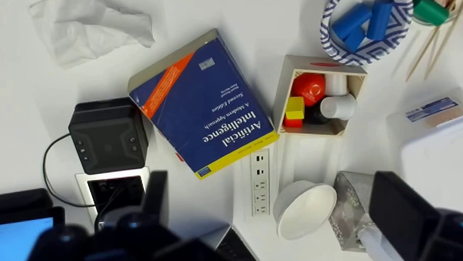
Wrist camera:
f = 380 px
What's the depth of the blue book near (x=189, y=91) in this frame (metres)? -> Looks like 0.669 m.
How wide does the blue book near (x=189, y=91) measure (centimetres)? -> Just about 18.3 cm.
